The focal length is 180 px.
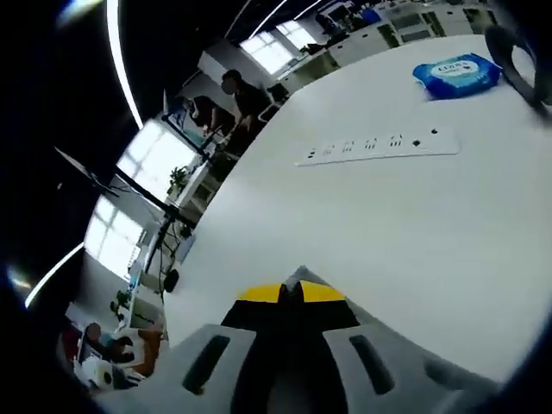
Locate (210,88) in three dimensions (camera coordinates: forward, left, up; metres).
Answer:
(3.996, 2.094, 3.102)

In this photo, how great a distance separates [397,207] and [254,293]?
156 mm

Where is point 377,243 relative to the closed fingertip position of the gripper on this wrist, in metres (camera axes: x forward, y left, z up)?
(0.029, -0.077, 0.014)

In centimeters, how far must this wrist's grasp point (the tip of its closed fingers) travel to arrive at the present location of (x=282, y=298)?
4.6

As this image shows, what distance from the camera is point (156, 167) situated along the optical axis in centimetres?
360.4

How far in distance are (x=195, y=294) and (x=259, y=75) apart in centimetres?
473.5

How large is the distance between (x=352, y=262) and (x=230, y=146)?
225.4 centimetres

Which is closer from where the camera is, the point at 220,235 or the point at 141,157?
the point at 220,235

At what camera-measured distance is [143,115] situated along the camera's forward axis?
3.145m

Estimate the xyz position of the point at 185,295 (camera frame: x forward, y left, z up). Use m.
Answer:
(0.392, 0.273, -0.257)

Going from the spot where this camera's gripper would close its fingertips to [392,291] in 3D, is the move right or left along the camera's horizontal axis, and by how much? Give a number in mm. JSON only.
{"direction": "right", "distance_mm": 77}

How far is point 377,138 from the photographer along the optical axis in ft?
0.779

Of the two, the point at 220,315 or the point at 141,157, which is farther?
the point at 141,157

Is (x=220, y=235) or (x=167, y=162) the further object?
(x=167, y=162)

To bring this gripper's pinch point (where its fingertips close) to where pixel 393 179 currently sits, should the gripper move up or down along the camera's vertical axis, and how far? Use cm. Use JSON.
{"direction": "up", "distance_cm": 8.0}

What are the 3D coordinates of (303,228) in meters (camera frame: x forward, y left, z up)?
(0.244, -0.023, -0.037)

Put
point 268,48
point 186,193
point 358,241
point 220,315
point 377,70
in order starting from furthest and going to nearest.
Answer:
point 268,48, point 186,193, point 377,70, point 220,315, point 358,241

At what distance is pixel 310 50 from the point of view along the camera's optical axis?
2569mm

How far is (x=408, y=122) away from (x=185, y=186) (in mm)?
3097

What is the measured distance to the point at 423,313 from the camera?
0.088m

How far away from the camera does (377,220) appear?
0.171m

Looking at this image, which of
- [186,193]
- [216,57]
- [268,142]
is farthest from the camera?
[216,57]

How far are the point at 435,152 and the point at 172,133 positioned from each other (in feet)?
16.440

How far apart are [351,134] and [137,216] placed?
16.086ft

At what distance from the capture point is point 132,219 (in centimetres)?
329.3

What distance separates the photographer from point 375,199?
0.187 m

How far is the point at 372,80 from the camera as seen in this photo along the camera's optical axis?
0.359 metres
